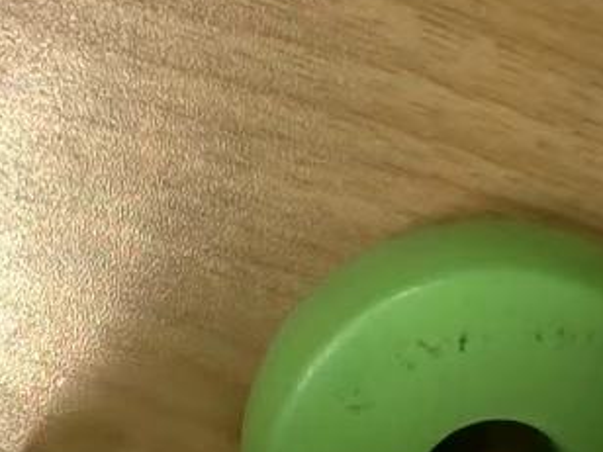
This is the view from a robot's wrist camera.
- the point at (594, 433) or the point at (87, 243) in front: The point at (594, 433)
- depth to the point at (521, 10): 8.5 centimeters
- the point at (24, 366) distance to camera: 9.8 centimeters
